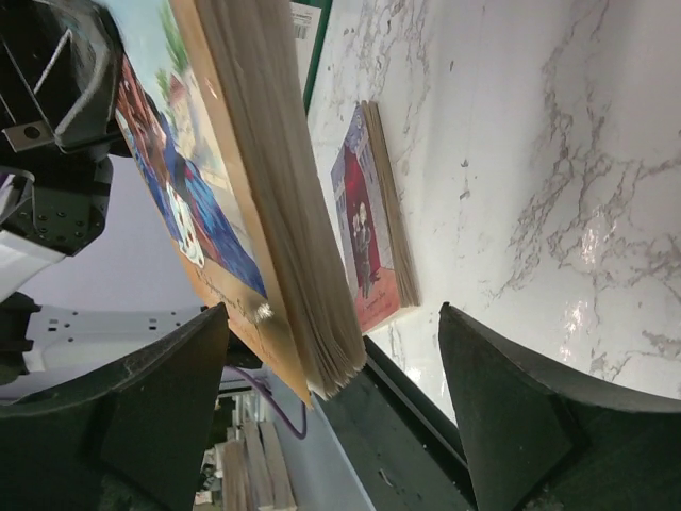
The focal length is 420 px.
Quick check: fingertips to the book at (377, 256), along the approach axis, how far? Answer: About 0.159 meters, forward only.
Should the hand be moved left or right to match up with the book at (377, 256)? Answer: I'd say right.
